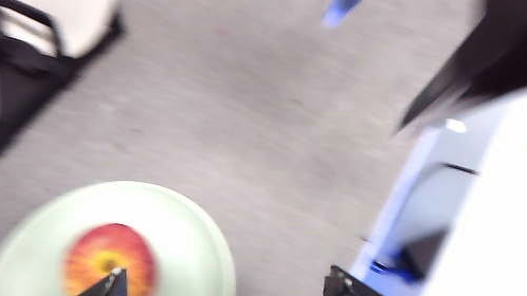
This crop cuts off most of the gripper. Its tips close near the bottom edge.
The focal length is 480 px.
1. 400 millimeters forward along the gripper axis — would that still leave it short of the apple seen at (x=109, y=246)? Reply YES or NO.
NO
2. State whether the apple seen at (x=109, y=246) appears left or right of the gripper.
left
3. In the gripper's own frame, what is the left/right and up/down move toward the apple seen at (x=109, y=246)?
left 91 millimeters, down 103 millimeters
